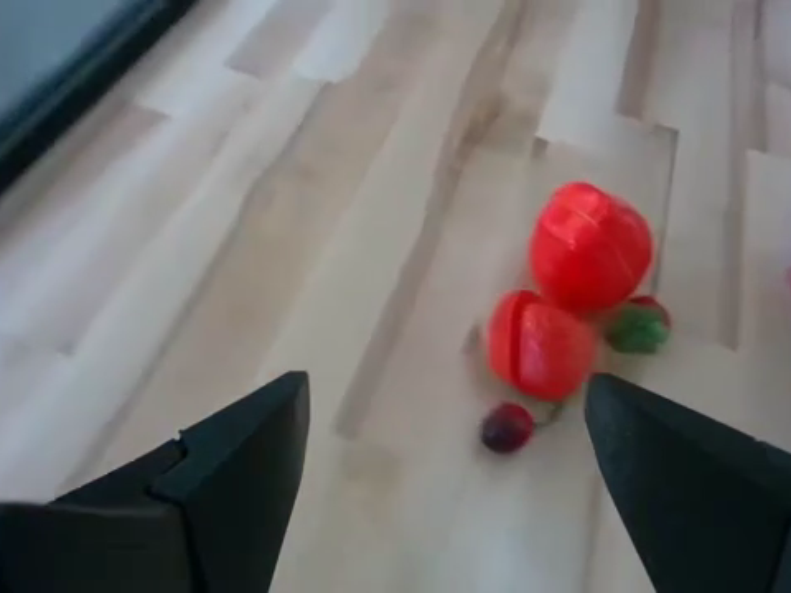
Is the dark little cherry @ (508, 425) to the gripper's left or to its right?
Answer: right
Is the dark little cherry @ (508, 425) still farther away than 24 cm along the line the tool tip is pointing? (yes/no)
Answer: No
